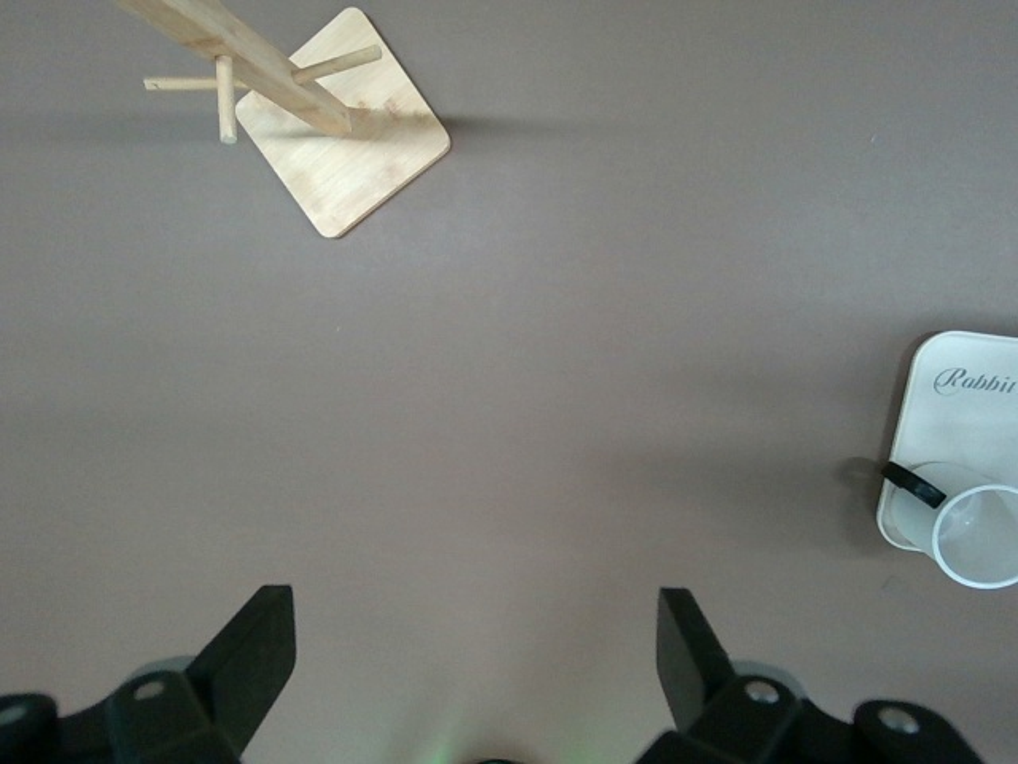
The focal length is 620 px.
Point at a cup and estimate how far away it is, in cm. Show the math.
Pixel: (963, 532)
Endpoints: (949, 463), (949, 575)
Apparent size = 575 − 463 = 112 px
True size ≈ 10.7 cm
Distance = focal length × true size ÷ apparent size = 620 × 10.7 ÷ 112 = 59.2 cm
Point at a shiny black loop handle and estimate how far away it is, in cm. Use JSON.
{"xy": [896, 473], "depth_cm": 56.8}
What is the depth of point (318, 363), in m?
0.641
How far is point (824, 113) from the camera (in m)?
0.563
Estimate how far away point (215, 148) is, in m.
0.614
